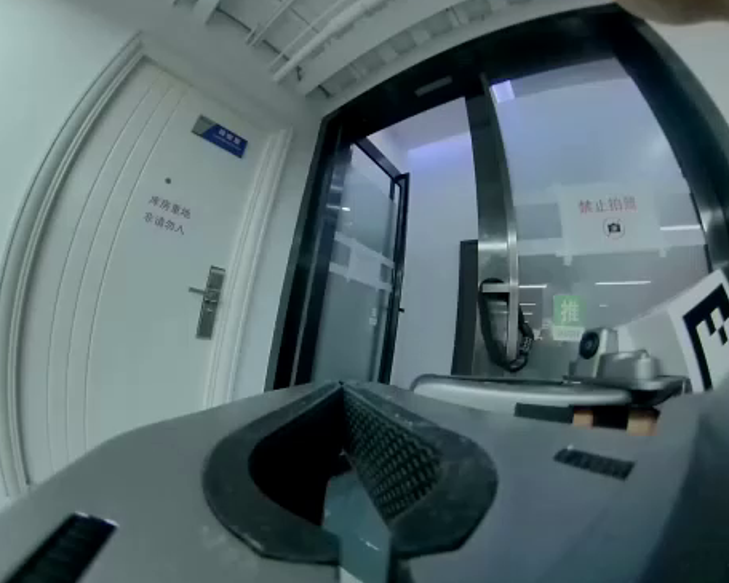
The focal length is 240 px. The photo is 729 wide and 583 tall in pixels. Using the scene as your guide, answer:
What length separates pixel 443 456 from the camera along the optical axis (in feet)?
0.197

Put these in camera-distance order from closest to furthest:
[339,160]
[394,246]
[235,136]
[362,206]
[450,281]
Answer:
1. [235,136]
2. [339,160]
3. [362,206]
4. [394,246]
5. [450,281]

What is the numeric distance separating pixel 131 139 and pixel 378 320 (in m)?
1.713

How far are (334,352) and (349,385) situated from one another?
1266mm

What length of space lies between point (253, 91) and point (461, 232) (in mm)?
3430

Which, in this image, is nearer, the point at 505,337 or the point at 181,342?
the point at 505,337

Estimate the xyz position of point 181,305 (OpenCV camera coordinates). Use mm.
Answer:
(-772, 77, 857)

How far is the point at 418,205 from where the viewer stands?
409.9 cm

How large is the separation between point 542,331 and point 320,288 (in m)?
0.950

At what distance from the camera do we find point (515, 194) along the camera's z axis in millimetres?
711

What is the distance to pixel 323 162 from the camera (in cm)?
142.6

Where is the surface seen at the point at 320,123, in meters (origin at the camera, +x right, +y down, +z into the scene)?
(-0.297, -1.227, 1.497)

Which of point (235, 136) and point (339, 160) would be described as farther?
point (339, 160)

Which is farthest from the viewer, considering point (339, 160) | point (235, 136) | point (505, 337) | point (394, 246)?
point (394, 246)

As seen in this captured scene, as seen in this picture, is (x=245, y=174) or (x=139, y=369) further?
(x=245, y=174)

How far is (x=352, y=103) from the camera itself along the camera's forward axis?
53.52 inches

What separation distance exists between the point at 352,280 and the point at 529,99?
1.271 m

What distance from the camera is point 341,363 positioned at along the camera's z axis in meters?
1.371

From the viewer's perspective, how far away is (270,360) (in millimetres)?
1142

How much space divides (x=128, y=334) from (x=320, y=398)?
106.8cm

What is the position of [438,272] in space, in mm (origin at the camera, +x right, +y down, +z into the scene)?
(1170, -290, 3755)

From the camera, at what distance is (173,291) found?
2.720 ft

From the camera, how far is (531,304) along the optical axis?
2.044ft
